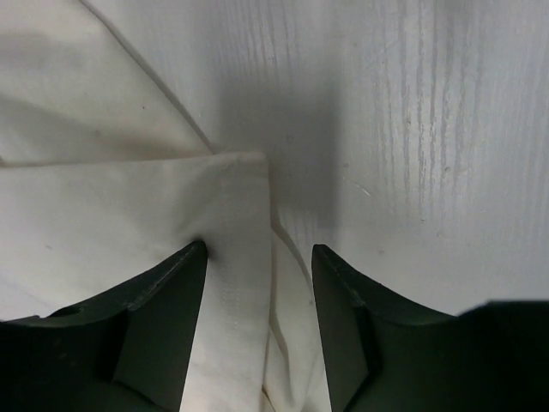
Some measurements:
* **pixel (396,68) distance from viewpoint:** 12.6 cm
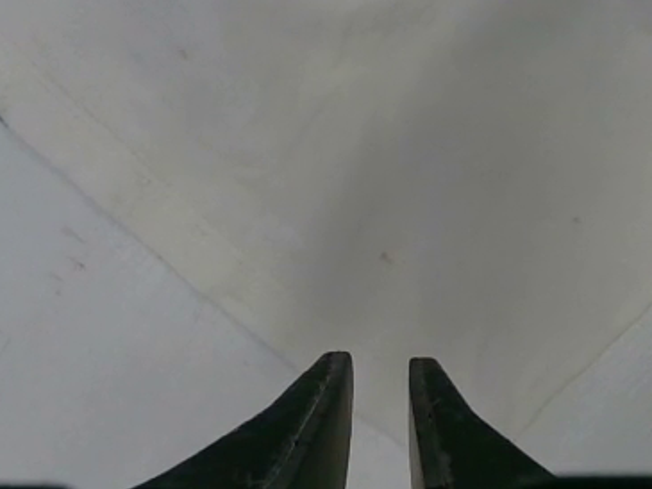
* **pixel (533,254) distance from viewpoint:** 22.0 cm
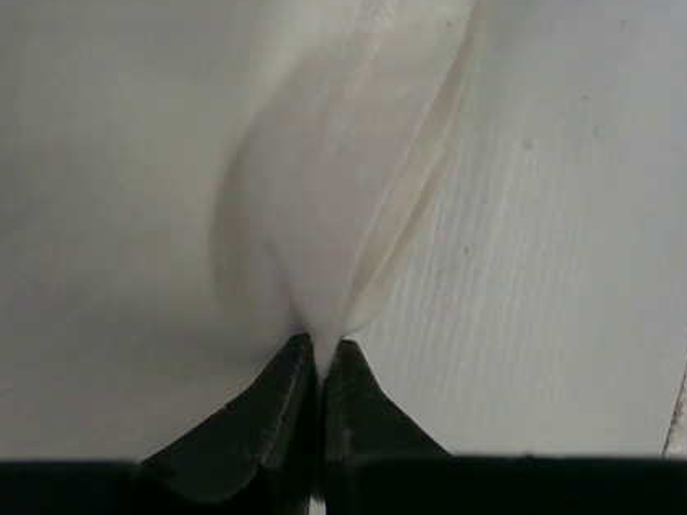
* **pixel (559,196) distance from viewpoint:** 19.4 cm
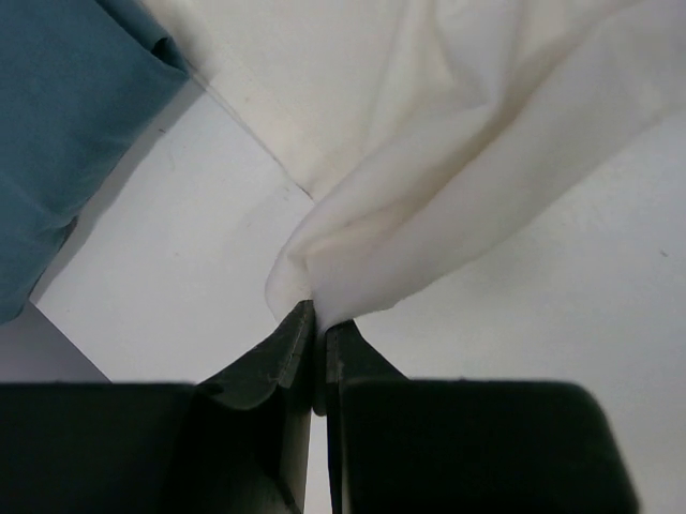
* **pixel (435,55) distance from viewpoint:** 17.3 cm
